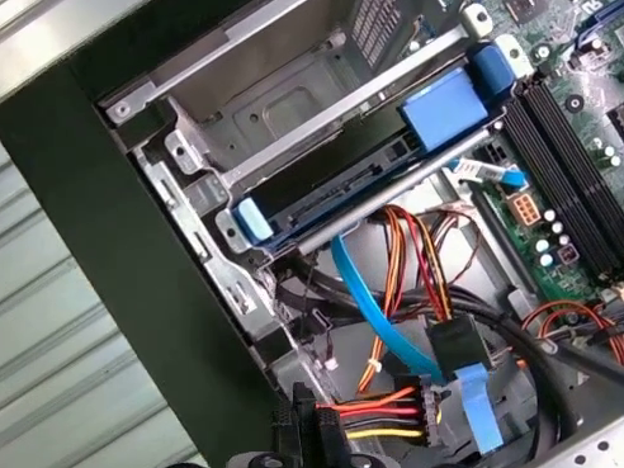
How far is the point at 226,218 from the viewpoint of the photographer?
18.8 centimetres

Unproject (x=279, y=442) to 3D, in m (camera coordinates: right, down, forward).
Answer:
(-0.008, 0.053, 0.128)

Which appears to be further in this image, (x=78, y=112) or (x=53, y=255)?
(x=53, y=255)

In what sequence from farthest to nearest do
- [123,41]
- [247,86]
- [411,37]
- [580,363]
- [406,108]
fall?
[247,86]
[580,363]
[411,37]
[406,108]
[123,41]

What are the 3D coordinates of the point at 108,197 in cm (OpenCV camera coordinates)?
(-7.1, -1.3, 17.1)

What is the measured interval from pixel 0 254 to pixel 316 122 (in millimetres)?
276

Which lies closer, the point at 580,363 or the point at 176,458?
the point at 580,363

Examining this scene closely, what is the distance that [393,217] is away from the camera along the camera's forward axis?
0.295 m

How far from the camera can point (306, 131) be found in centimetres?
19.2

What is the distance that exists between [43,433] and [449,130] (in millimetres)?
341

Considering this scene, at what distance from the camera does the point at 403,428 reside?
0.573 feet

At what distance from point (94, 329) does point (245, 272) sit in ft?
0.715

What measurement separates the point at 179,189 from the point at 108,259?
35 millimetres

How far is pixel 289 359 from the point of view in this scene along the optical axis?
18.1 centimetres

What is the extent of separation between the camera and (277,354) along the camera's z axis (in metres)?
0.181

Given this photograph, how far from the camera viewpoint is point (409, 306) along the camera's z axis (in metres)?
0.291

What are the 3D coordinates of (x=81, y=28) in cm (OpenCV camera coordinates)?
(-16.1, -14.4, 34.0)

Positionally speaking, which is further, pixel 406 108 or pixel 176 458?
pixel 176 458

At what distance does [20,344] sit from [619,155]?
0.430 meters

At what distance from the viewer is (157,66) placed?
0.565 ft

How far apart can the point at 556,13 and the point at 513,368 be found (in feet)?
0.749

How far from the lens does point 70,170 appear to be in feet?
0.558

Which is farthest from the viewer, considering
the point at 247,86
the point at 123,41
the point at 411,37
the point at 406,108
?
the point at 247,86
